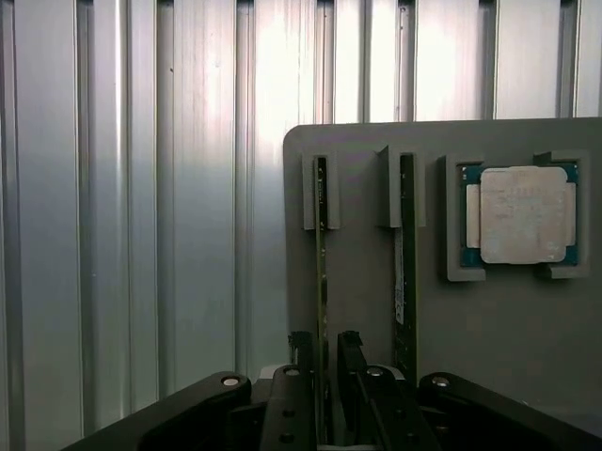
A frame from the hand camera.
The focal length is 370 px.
The processor chip at [522, 214] appears at a camera distance of 16.2 centimetres.
Relative to the camera, the grey holder at [357, 281] sits at a depth of 17.7 centimetres.
In this image, the depth of the ram at [322, 243] is roughly 16.3 centimetres.
